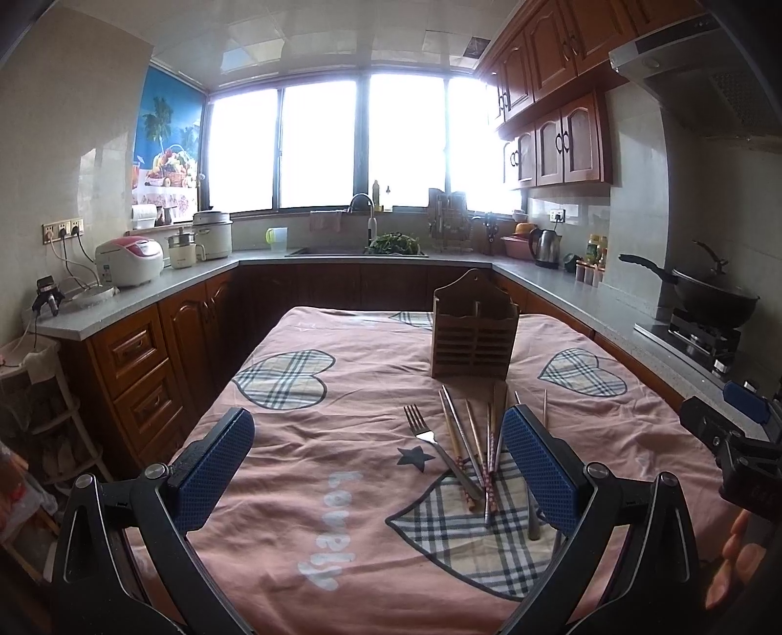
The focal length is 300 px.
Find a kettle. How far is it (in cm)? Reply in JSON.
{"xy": [545, 247], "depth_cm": 151.0}
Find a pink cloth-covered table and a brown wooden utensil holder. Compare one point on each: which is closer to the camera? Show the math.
Pink cloth-covered table: pixel (313, 488), depth ≈ 28.2 cm
Brown wooden utensil holder: pixel (473, 333), depth ≈ 48.6 cm
Compare the depths: 28.2 < 48.6
Answer: pink cloth-covered table
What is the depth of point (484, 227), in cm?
184.2
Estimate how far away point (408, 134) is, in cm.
198.9
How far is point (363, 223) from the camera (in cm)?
199.1
